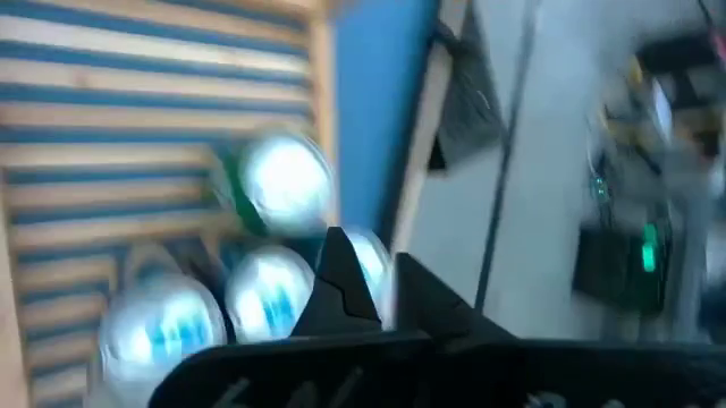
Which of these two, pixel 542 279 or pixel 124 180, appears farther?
pixel 542 279

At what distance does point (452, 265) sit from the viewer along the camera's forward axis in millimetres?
1750

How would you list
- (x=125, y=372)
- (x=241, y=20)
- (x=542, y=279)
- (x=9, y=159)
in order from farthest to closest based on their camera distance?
(x=542, y=279)
(x=241, y=20)
(x=9, y=159)
(x=125, y=372)

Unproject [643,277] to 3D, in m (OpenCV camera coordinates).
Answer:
(1.682, 0.440, 2.221)

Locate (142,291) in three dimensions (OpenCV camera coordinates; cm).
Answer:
(-10.6, 4.1, 17.1)

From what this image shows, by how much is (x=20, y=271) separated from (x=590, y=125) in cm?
288.6

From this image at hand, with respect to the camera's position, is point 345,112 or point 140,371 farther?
point 345,112

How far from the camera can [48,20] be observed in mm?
239

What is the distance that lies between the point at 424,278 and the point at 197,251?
253 mm

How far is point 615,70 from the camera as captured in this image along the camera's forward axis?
262.8 centimetres

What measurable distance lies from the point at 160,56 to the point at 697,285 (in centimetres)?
276.8

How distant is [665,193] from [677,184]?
0.817ft

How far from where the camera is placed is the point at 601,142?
2558mm

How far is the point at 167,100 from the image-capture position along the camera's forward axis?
281 millimetres

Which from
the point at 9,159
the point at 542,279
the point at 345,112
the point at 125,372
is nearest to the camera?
the point at 125,372

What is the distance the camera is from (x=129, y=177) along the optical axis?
0.885 ft

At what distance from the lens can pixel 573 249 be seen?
2.44 meters

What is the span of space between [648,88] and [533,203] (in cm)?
153.8

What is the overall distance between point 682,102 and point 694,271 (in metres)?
1.32

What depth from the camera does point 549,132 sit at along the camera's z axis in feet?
7.18

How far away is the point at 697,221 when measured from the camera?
211.4 centimetres

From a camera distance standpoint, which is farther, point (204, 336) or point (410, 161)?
point (410, 161)

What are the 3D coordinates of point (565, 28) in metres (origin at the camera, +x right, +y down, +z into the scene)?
(1.200, -1.076, 2.217)
